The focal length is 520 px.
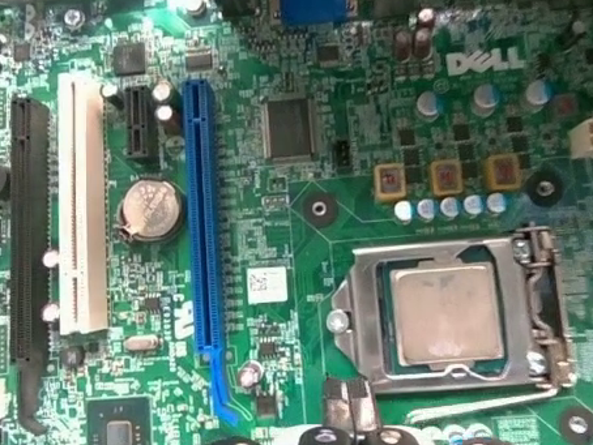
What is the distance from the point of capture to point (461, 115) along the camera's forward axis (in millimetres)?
172

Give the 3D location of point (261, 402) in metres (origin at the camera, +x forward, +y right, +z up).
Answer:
(0.169, -0.011, -0.058)

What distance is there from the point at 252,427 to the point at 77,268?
0.076 metres

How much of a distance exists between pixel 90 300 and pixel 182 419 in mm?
49

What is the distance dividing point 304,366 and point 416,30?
0.389ft

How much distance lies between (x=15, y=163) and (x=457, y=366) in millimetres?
161

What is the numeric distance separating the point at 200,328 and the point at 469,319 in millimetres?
84

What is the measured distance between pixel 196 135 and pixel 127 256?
4.8 cm

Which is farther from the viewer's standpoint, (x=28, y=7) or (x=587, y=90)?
(x=28, y=7)

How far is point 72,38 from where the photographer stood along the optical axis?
7.51 inches

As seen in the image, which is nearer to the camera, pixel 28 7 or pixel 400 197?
pixel 400 197

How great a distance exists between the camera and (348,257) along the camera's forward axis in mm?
172

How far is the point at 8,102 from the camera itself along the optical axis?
0.190 metres

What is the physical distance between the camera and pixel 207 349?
0.163 metres

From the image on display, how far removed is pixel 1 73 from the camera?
19.2 cm

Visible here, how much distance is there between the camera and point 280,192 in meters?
0.177

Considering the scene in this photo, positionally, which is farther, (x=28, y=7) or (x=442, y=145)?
(x=28, y=7)

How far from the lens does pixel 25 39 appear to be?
0.633 feet

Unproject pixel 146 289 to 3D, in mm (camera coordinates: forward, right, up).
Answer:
(178, -51, -22)

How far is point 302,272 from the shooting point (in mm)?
173

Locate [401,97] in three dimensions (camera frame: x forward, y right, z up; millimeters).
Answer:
(175, 36, 43)
